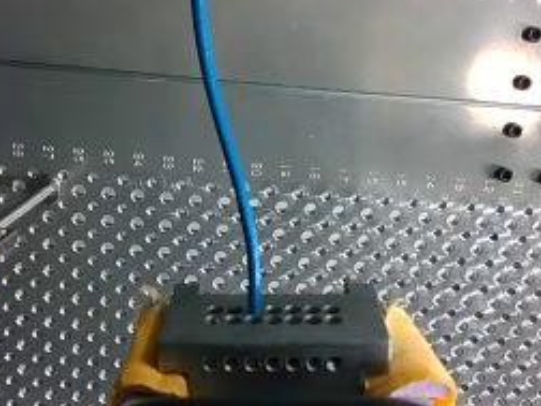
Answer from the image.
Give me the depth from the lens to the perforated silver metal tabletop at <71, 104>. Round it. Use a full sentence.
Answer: The camera is separated from the perforated silver metal tabletop at <71, 104> by 43 centimetres.
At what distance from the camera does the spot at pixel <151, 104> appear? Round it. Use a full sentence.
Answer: Measured from the camera, the spot at pixel <151, 104> is 43 centimetres away.
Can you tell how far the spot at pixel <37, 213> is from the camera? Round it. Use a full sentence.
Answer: The estimated depth of the spot at pixel <37, 213> from the camera is 45 centimetres.
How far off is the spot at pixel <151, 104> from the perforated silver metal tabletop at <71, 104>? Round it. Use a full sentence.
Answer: The vector from the perforated silver metal tabletop at <71, 104> to the spot at pixel <151, 104> has a length of 5 centimetres.
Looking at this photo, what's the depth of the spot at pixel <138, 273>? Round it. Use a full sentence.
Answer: The spot at pixel <138, 273> lies at roughly 46 centimetres from the camera.
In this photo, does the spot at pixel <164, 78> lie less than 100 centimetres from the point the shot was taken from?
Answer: Yes.
